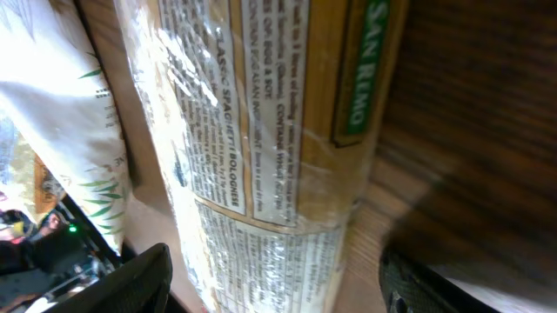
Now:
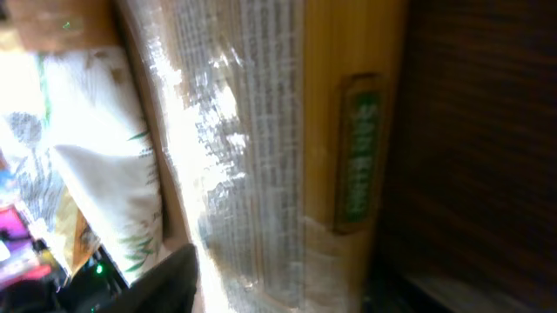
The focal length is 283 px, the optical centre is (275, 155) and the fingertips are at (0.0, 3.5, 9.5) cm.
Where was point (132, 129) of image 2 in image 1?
[83, 66]
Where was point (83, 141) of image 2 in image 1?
[27, 77]
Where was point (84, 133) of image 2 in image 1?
[27, 68]
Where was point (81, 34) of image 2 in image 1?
out of view
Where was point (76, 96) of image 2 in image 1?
[9, 24]
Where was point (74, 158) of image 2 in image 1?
[19, 97]
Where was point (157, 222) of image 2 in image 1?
[121, 167]
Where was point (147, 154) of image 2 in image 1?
[103, 95]
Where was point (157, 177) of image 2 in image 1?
[118, 120]
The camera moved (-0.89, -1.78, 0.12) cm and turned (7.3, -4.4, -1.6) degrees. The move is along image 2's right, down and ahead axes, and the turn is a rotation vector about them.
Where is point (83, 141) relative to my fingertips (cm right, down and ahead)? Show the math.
Same point in image 1: (27, 77)
Lens distortion: small
With the camera's turn undone = (27, 77) rotated by (-7.3, 4.4, 1.6) degrees = (70, 112)
Disparity in y = 112 - 141 = -29 px
Pixels from centre = 112 - 155 = -43 px
Depth = (focal length * move down - pixels from centre * move ahead) / disparity = (283 * (-1.78) - (-43) * 0.12) / (-29) = (-503.74 - (-5.16)) / (-29) = -498.58 / (-29) = 17.2 cm
Right of the camera = (x - centre x) * depth / focal length = (83 - 275) * 17.2 / 283 = -11.7 cm
Down from the camera = (y - centre y) * depth / focal length = (141 - 155) * 17.2 / 283 = -0.9 cm
Offset = (right, down, depth) - fingertips = (-11.7, -0.9, 17.2) - (0.0, 3.5, 9.5) = (-11.7, -4.4, 7.7) cm
Is that point where the fingertips would close? no
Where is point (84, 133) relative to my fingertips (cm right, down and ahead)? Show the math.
Same point in image 1: (27, 68)
Lens distortion: small
With the camera's turn undone = (27, 68) rotated by (-7.3, 4.4, 1.6) degrees = (71, 104)
Disparity in y = 104 - 133 = -29 px
Pixels from centre = 104 - 155 = -51 px
Depth = (focal length * move down - pixels from centre * move ahead) / disparity = (283 * (-1.78) - (-51) * 0.12) / (-29) = (-503.74 - (-6.12)) / (-29) = -497.62 / (-29) = 17.2 cm
Right of the camera = (x - centre x) * depth / focal length = (84 - 275) * 17.2 / 283 = -11.6 cm
Down from the camera = (y - centre y) * depth / focal length = (133 - 155) * 17.2 / 283 = -1.3 cm
Offset = (right, down, depth) - fingertips = (-11.6, -1.3, 17.2) - (0.0, 3.5, 9.5) = (-11.6, -4.8, 7.7) cm
Is that point where the fingertips would close? no
